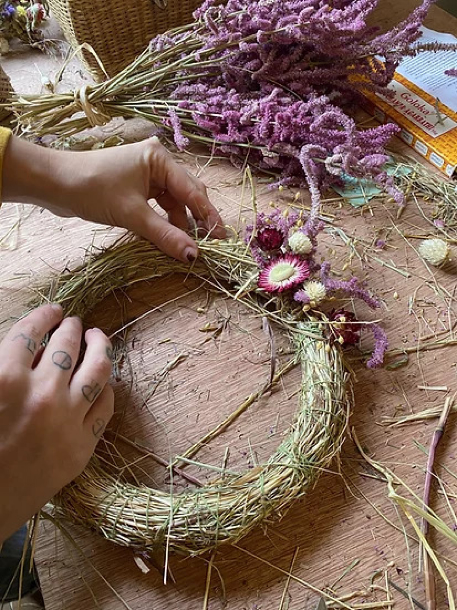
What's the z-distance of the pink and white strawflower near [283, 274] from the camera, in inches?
I'd estimate 29.9 inches.
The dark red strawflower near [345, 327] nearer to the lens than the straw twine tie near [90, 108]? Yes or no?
yes
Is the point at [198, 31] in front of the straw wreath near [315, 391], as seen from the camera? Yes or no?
no
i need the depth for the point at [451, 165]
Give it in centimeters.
Depth: 86.3 centimeters.
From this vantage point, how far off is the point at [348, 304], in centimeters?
Its depth is about 79.0 centimeters.
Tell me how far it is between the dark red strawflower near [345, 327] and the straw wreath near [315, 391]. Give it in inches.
Straight line: 2.5 inches.
